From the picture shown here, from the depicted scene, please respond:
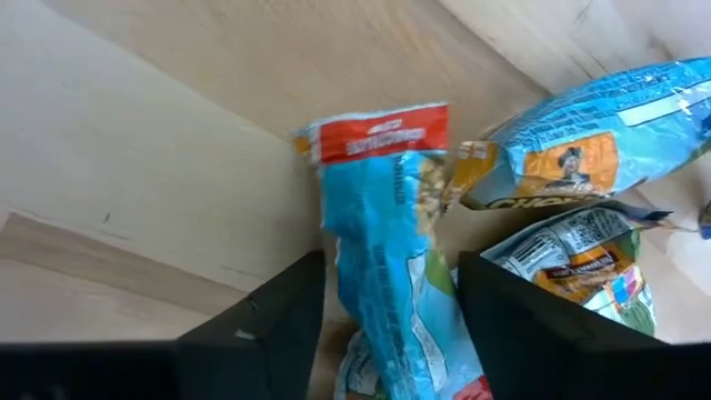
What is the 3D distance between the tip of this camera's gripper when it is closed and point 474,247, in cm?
3.3

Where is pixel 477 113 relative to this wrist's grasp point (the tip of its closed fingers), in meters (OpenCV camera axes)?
(0.027, -0.047, 0.002)

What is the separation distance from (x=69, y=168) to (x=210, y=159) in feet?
0.099

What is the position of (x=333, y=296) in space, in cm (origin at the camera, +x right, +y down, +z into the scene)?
(-0.8, 3.0, 11.6)

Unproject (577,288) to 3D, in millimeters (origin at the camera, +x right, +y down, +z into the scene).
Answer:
(65, 25, 106)

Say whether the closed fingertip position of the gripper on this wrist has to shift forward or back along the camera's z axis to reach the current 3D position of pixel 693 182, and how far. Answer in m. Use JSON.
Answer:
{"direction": "forward", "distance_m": 0.053}

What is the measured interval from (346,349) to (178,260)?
62 millimetres

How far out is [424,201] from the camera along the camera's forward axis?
0.081 m

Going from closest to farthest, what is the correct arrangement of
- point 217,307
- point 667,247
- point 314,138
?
1. point 314,138
2. point 217,307
3. point 667,247

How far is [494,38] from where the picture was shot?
0.103 meters

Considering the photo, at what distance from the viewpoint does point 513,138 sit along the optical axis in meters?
0.084

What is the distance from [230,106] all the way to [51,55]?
0.115ft

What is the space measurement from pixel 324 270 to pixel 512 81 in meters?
0.081

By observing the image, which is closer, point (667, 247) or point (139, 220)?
point (139, 220)

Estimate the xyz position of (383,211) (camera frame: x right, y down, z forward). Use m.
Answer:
(0.006, 0.002, 0.080)

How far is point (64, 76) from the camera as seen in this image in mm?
74

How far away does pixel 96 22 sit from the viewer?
0.073 meters

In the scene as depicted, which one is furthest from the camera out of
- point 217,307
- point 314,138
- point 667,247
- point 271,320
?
point 667,247

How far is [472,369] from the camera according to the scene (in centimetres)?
9.9

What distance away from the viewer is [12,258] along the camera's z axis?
0.275ft

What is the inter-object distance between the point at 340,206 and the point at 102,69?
59mm

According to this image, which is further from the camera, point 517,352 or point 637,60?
point 637,60

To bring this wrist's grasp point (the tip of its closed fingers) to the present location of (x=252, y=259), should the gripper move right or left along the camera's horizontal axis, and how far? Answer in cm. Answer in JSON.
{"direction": "left", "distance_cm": 4.1}

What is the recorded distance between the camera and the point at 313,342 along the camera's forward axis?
9.0cm

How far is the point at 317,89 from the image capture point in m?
0.092

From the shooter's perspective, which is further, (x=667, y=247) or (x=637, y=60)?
(x=667, y=247)

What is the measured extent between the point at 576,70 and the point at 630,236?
56mm
